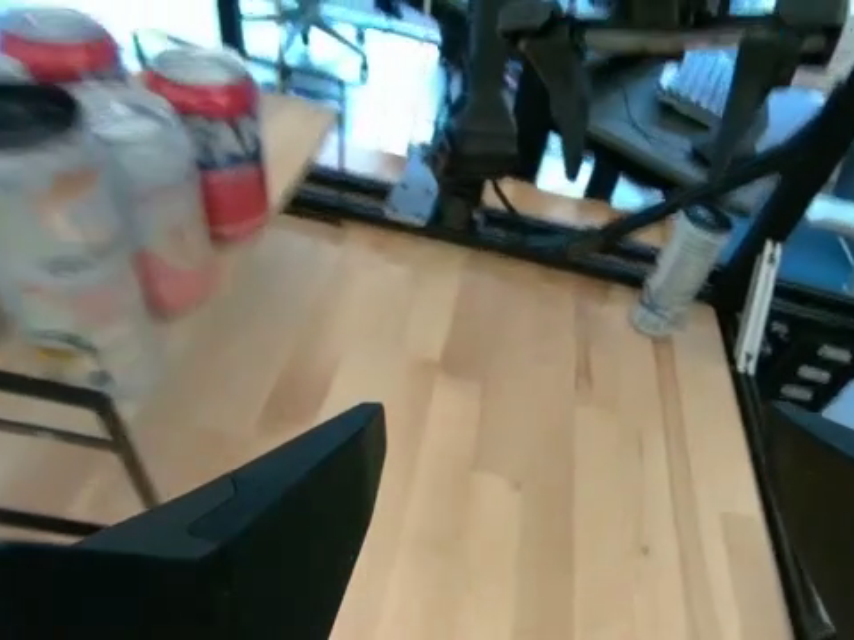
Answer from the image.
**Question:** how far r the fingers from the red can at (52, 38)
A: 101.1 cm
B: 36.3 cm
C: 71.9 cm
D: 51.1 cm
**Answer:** B: 36.3 cm

